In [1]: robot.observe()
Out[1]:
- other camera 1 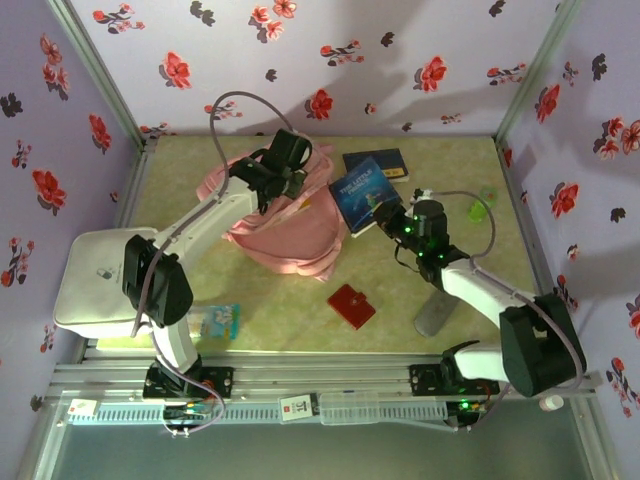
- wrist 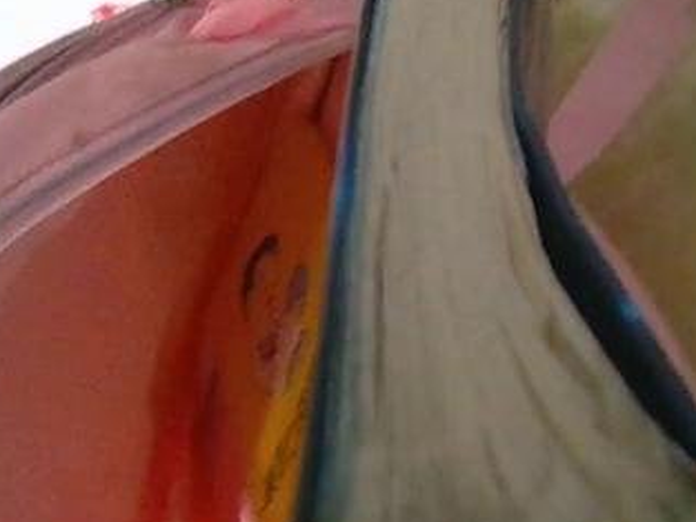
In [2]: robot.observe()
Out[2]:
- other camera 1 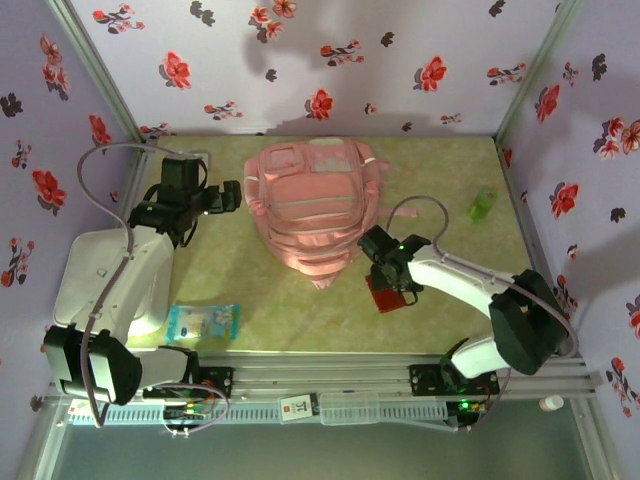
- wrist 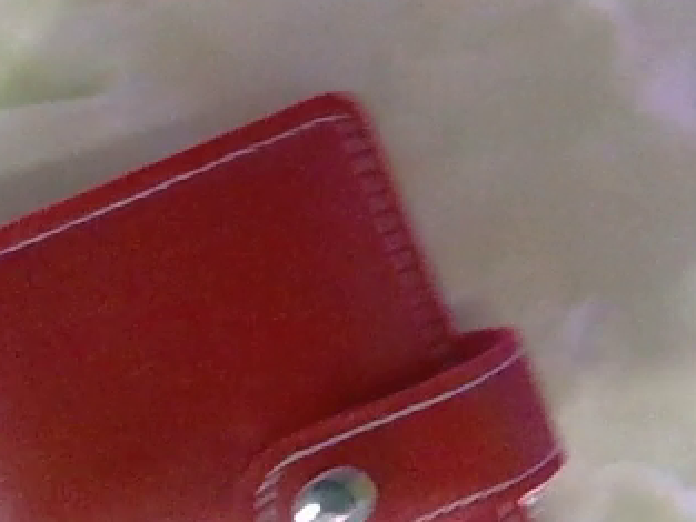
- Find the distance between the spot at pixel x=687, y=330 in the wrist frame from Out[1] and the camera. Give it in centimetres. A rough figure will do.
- 26 cm
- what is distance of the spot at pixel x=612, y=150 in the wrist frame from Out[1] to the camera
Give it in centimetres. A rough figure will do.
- 31 cm
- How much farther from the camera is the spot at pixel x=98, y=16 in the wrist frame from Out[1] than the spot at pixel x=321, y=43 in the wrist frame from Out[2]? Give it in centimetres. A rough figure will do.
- 49 cm
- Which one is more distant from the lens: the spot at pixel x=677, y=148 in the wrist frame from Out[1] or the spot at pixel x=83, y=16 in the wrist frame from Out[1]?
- the spot at pixel x=83, y=16 in the wrist frame from Out[1]
